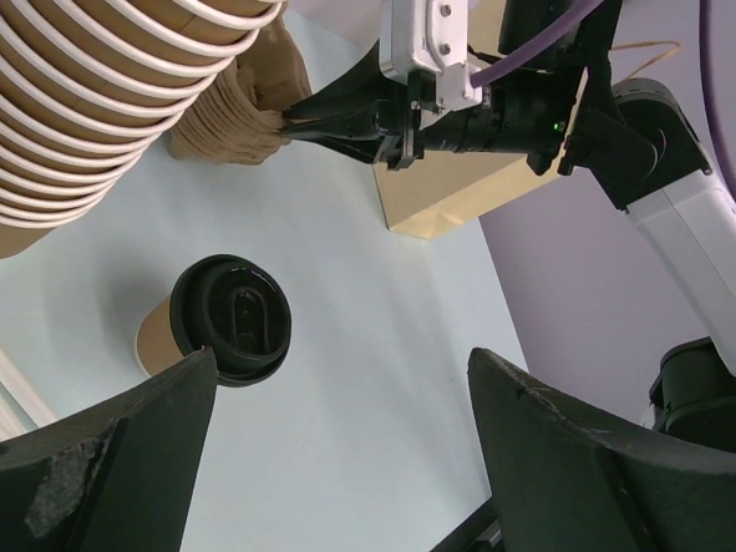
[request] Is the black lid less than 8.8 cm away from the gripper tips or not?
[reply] No
